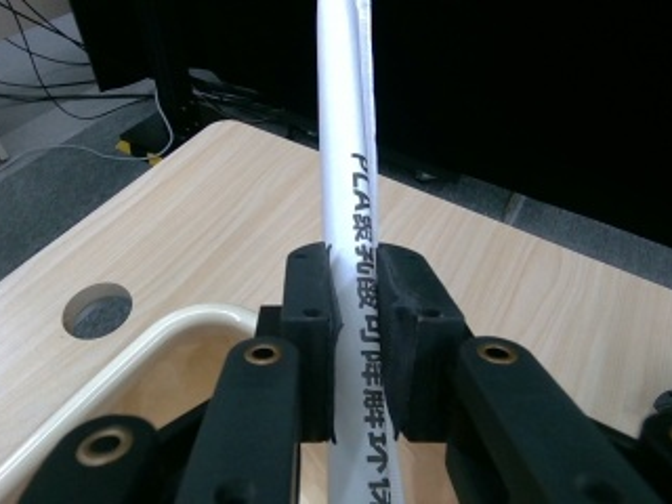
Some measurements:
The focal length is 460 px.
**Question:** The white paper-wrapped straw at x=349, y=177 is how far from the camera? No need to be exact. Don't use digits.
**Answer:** four inches

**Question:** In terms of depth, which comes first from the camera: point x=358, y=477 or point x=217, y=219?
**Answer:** point x=358, y=477

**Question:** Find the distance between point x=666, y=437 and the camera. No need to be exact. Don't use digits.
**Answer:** two inches

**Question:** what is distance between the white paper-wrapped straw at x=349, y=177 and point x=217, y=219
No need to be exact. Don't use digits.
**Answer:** twelve inches

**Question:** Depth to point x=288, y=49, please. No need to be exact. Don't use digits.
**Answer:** forty-seven inches

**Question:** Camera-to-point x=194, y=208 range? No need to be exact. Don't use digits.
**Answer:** sixteen inches

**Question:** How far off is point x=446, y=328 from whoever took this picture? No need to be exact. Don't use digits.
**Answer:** three inches

